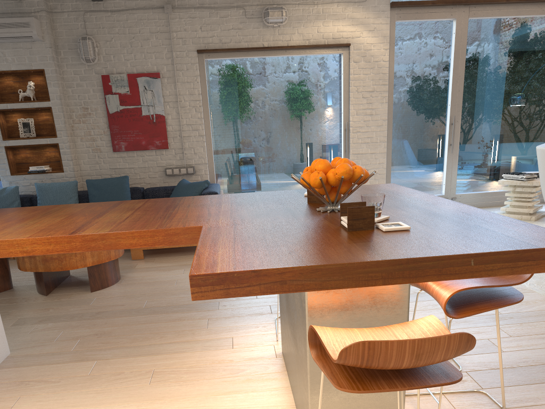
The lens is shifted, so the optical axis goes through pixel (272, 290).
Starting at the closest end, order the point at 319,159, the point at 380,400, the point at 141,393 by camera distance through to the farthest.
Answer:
the point at 380,400
the point at 319,159
the point at 141,393

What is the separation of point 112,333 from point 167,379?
2.83ft

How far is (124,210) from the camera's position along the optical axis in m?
2.36

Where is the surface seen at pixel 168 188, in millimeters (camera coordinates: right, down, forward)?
(-1376, -1359, 6137)

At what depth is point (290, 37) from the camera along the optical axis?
6.07m

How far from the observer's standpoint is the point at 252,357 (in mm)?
2755

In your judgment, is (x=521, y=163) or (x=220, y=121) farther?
(x=521, y=163)

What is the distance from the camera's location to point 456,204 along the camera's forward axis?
6.56ft

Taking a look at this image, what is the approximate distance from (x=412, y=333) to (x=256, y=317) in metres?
2.02

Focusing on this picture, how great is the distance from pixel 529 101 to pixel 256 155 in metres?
4.03

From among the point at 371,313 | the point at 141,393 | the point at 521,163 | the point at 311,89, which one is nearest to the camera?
the point at 371,313

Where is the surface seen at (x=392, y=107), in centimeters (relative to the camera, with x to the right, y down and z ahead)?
(168, -257, 650)

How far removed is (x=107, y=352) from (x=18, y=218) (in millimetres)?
1000

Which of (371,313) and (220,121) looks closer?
(371,313)

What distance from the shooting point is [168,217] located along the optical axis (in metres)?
2.08

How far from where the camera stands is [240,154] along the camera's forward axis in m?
6.57

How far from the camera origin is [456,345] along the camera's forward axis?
3.77 feet

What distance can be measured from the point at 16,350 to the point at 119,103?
421 centimetres

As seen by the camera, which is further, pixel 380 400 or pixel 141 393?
pixel 141 393

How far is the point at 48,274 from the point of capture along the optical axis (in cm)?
413

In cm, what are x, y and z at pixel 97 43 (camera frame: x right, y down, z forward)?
(-222, -314, 588)

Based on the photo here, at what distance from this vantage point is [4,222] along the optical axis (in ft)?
7.16

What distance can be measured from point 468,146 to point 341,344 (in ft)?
21.4
